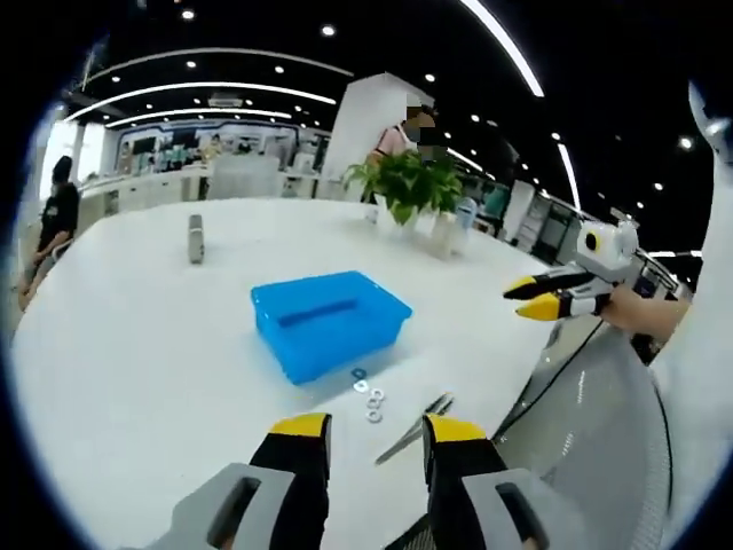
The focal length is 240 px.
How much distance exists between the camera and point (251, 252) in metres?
0.458

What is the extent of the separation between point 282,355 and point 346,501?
0.146m

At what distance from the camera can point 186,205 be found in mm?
663

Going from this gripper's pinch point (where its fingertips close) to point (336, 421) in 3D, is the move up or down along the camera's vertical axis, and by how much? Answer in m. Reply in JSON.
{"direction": "down", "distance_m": 0.058}

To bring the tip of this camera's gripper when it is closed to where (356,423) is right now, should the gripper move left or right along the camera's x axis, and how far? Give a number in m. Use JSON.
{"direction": "left", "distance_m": 0.025}

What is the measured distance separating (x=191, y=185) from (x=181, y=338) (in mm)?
2959

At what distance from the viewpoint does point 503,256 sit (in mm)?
1107

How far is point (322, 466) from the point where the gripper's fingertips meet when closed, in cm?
5.5

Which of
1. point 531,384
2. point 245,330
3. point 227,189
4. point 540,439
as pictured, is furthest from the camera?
point 227,189

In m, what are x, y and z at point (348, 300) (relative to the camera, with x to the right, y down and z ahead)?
(-0.046, 0.006, 0.368)

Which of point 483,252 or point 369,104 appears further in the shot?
point 369,104

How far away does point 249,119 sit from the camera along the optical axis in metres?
3.186

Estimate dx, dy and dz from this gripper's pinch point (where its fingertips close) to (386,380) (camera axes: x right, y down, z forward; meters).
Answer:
(0.005, 0.038, 0.150)

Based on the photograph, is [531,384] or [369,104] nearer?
[531,384]

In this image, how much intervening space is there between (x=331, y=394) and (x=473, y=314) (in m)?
0.343

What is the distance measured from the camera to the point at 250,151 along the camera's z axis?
11.564 ft

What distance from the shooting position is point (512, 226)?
14.795 feet

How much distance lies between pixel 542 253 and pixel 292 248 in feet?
17.470

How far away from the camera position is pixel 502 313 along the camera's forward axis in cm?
51.0

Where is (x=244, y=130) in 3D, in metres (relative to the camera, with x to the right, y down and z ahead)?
(-2.574, -3.193, 3.262)

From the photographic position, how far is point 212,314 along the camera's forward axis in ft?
0.896

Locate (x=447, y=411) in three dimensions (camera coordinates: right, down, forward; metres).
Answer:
(0.077, 0.129, 0.243)

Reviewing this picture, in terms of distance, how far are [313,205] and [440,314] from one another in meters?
0.779

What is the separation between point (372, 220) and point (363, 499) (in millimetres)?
909

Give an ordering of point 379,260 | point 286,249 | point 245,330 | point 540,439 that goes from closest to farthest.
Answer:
1. point 540,439
2. point 245,330
3. point 286,249
4. point 379,260

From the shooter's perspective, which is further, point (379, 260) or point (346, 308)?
point (379, 260)

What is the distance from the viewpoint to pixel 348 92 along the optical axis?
2598 mm
